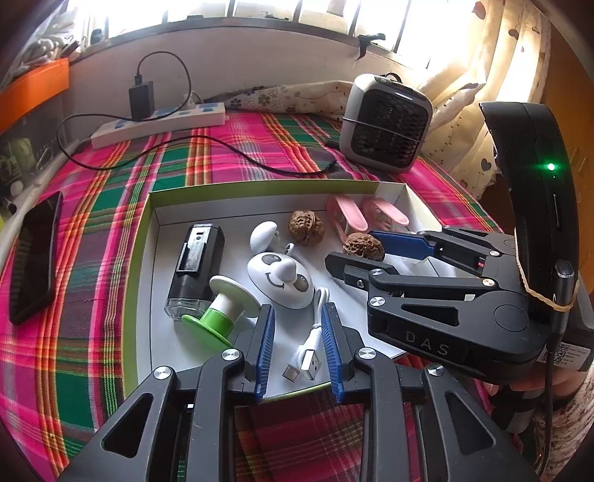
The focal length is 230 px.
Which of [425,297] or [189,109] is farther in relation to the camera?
[189,109]

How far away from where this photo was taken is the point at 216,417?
0.05 metres

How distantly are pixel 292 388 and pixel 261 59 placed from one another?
544mm

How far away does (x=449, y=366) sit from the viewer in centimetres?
7.0

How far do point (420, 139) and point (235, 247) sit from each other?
0.907ft

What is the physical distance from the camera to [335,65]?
15.60 inches

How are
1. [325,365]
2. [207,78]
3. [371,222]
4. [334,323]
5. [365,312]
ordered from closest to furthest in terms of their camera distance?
[334,323]
[325,365]
[365,312]
[371,222]
[207,78]

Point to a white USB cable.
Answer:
(310, 354)

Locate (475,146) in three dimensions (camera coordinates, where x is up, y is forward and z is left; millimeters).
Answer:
(382, 570, -646)

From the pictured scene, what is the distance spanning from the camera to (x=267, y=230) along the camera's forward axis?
0.15 m

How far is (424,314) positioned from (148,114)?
450 millimetres

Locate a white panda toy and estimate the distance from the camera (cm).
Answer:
[280, 276], 13.1 cm

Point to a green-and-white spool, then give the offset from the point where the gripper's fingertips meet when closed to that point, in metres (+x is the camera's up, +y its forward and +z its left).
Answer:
[219, 312], offset (0.004, -0.021, 0.039)

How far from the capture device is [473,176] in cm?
66.2

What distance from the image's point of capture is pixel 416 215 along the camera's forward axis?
0.677ft

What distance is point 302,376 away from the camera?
116 mm

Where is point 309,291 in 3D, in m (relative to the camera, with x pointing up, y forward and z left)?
(-0.024, 0.139, -0.008)

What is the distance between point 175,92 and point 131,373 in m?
0.51

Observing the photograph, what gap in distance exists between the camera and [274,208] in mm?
192

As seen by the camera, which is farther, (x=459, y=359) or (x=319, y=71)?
(x=319, y=71)

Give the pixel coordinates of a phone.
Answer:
[35,256]
